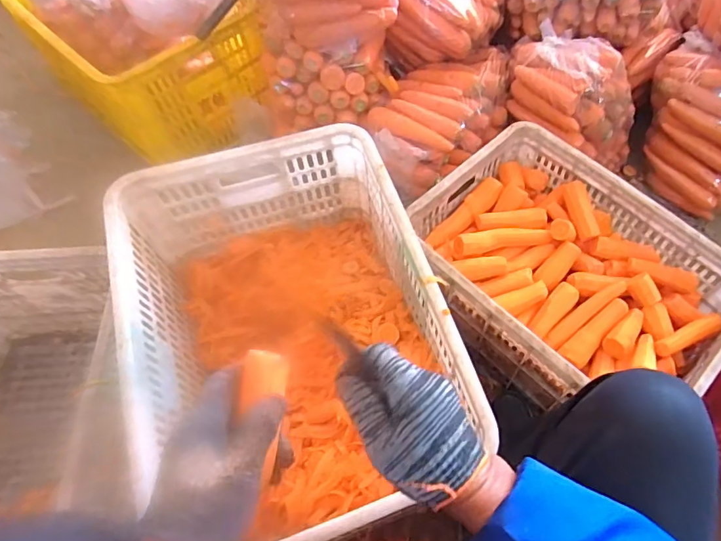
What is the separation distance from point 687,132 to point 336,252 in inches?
34.36

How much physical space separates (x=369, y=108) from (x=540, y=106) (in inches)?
15.12

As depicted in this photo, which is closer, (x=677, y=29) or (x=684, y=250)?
(x=684, y=250)

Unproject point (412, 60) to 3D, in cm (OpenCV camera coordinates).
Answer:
(13.5, -51.5, 122.0)

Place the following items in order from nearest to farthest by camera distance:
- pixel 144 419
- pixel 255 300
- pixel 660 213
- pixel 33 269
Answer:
pixel 144 419
pixel 660 213
pixel 33 269
pixel 255 300

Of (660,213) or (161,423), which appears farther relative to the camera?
(660,213)

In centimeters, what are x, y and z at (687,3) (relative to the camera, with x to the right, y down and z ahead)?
(83.7, -68.5, 115.9)

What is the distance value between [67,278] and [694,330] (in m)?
1.06

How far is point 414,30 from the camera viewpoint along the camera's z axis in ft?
3.47

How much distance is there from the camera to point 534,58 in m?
1.01

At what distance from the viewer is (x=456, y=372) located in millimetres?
673

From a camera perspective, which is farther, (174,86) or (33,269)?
(174,86)

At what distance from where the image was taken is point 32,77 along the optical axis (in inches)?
57.06

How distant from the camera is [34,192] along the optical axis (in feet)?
4.36

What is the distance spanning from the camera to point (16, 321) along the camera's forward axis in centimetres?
103.3

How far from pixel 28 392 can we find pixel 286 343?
0.51 metres

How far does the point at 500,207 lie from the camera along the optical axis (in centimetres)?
93.3

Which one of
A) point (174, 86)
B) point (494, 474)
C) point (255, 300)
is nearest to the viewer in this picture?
point (494, 474)

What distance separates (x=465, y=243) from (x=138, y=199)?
21.83 inches

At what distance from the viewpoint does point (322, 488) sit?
0.76 meters

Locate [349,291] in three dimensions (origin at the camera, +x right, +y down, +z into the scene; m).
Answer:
(-0.015, 0.043, 0.990)

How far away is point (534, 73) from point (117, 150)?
1.03 metres

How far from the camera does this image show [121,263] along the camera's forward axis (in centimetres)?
79.2
